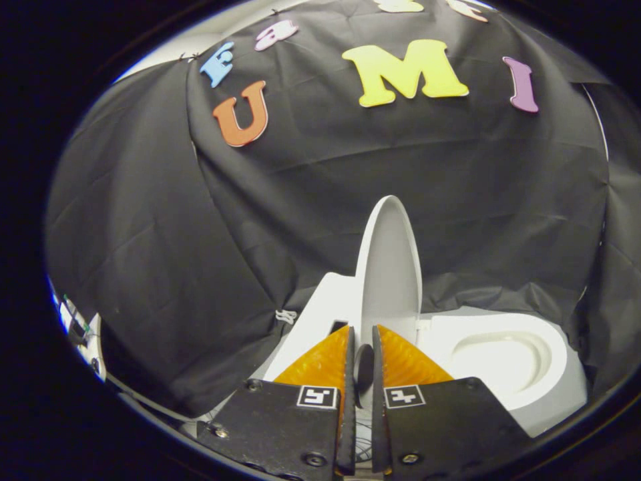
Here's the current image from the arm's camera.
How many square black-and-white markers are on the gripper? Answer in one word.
Two
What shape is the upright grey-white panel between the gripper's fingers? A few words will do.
Tall, thin and rounded on top
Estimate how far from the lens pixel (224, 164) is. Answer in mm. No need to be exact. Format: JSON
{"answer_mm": 926}
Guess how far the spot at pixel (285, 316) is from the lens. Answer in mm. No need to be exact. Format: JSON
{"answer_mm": 1445}
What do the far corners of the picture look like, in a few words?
Dark, with heavy black vignetting
